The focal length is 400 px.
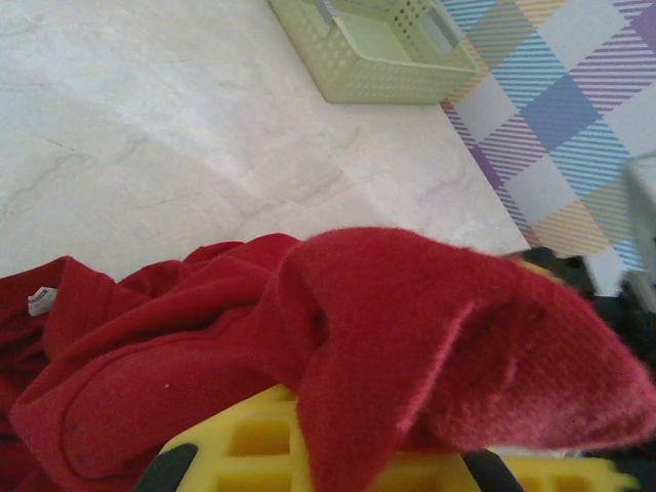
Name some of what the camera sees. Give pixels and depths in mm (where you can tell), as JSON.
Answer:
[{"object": "white tag", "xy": [41, 300], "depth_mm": 232}, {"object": "t-shirt", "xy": [410, 328]}]

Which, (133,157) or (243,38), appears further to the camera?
(243,38)

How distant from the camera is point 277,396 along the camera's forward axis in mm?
80

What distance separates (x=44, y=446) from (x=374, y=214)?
0.38m

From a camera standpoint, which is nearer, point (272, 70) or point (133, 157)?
point (133, 157)

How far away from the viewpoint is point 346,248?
0.06m

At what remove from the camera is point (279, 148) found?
17.01 inches

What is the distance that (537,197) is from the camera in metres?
0.68

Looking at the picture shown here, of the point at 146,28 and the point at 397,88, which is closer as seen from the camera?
the point at 146,28

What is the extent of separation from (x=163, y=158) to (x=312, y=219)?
0.490 feet

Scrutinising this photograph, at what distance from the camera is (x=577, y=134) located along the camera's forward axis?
0.62m

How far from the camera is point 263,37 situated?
1.683 ft

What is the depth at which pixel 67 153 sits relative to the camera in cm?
30.5

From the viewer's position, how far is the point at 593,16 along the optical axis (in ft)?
1.89

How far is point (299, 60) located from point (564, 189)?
0.46m

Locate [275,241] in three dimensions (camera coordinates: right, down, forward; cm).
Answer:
(-3.5, -0.4, 30.2)

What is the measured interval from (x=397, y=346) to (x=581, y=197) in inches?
27.96

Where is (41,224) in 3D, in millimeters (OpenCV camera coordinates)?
(-191, -15, 272)
